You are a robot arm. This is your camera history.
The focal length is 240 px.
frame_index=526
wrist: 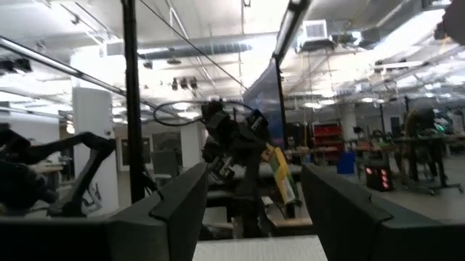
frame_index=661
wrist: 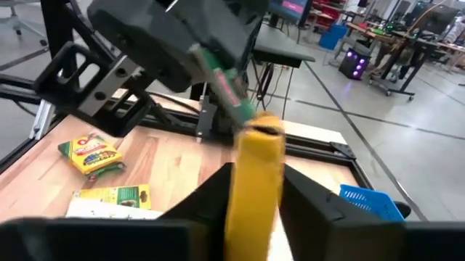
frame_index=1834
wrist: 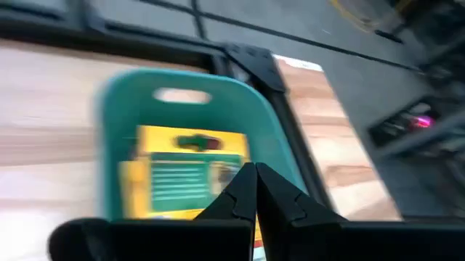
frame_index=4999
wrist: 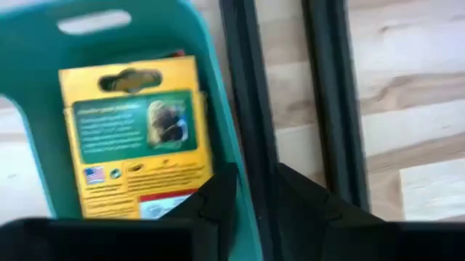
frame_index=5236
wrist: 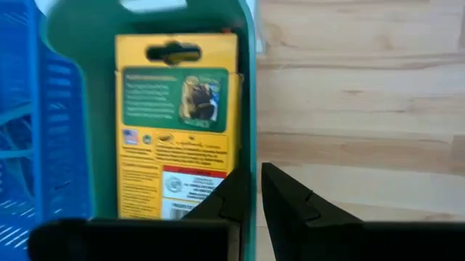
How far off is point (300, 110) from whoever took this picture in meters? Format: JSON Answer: {"result_m": 0.28}
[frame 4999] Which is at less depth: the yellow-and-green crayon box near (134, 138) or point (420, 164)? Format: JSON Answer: {"result": "yellow-and-green crayon box near (134, 138)"}
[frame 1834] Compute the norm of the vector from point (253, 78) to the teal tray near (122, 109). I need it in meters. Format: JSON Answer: {"result_m": 0.14}
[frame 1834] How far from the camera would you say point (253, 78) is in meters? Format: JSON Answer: {"result_m": 0.24}
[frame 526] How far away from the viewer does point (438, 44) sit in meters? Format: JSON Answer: {"result_m": 4.46}
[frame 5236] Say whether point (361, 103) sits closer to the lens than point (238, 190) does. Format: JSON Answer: {"result": false}
